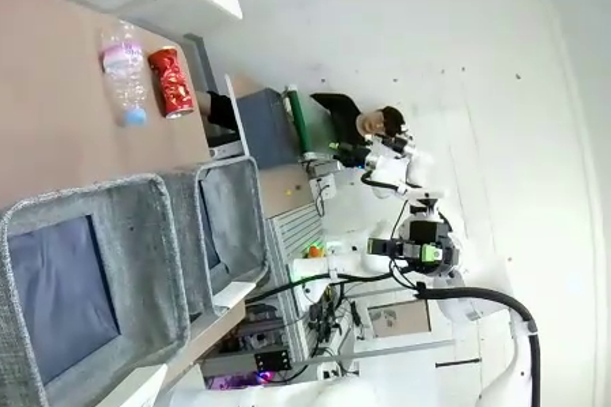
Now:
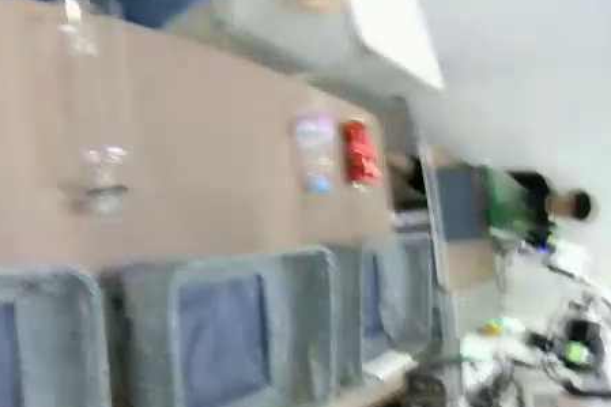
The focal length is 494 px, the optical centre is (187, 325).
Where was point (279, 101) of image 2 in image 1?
[88, 34]
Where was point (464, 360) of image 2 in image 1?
[296, 283]
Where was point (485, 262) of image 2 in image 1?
[299, 187]
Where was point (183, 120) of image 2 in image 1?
out of view
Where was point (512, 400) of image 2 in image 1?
[347, 317]
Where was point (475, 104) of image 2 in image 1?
[275, 37]
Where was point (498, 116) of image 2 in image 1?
[299, 47]
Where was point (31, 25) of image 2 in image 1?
out of view
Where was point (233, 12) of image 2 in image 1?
out of view
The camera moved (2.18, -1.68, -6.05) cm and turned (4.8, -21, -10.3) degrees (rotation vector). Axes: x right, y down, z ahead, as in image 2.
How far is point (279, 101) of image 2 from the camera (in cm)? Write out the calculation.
Same point in image 1: (88, 34)
Lens distortion: too large to triangulate
Estimated depth ≈ 72.7 cm
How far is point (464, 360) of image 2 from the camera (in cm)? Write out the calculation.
Same point in image 1: (296, 283)
Lens distortion: too large to triangulate
Estimated depth ≈ 165.4 cm
